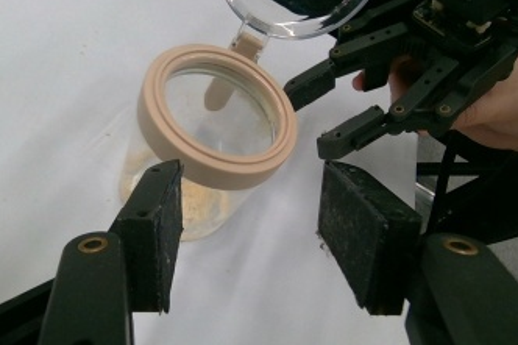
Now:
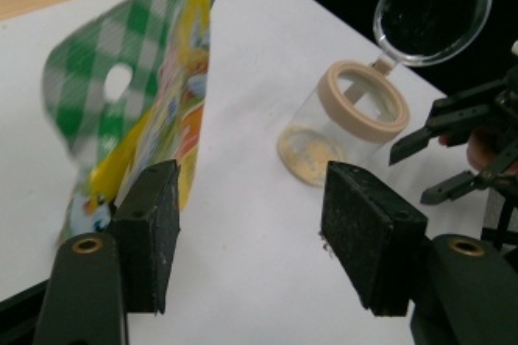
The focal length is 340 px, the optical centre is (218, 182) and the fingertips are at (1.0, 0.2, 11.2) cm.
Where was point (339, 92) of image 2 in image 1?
[162, 111]
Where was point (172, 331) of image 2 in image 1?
out of view
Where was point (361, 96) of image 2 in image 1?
[229, 95]
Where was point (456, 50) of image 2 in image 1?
[357, 4]
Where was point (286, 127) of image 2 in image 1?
[127, 155]
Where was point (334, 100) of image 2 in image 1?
[155, 129]
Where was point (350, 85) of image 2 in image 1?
[210, 80]
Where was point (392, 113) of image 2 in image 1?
[272, 121]
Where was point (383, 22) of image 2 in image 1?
out of view
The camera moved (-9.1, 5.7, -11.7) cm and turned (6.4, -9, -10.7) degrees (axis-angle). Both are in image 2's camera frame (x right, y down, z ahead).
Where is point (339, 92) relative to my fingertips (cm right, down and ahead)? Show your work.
In image 1: (162, 111)
Lens distortion: small
Without the rotation = (162, 111) rotated by (-6.4, 9, 10.7) degrees = (226, 146)
Parallax in x = 226 − 339 = -113 px
Pixels from centre = 226 − 218 = 8 px
Depth = (focal length × move right − pixels from centre × move ahead) / parallax = (340 × (-9.1) − 8 × (-11.7)) / (-113) = (-3094 − (-93.6)) / (-113) = -3000.4 / (-113) = 26.6 cm
Right of the camera = (x − centre x) × depth / focal length = (339 − 218) × 26.6 / 340 = 9.5 cm
Down from the camera = (y − centre y) × depth / focal length = (92 − 182) × 26.6 / 340 = -7.0 cm
Offset = (right, down, depth) − fingertips = (9.5, -7.0, 26.6) − (1.0, 0.2, 11.2) = (8.5, -7.2, 15.4) cm
Is that point where the fingertips would close? no
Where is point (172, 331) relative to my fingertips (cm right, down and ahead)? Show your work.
In image 1: out of view, so can't triangulate
Estimated depth ≈ 22.5 cm
Right of the camera = (x − centre x) × depth / focal length = (172 − 218) × 22.5 / 340 = -3.0 cm
Down from the camera = (y − centre y) × depth / focal length = (331 − 182) × 22.5 / 340 = 9.9 cm
Offset = (right, down, depth) − fingertips = (-3.0, 9.9, 22.5) − (1.0, 0.2, 11.2) = (-4.0, 9.7, 11.3) cm
Is that point where the fingertips would close? no
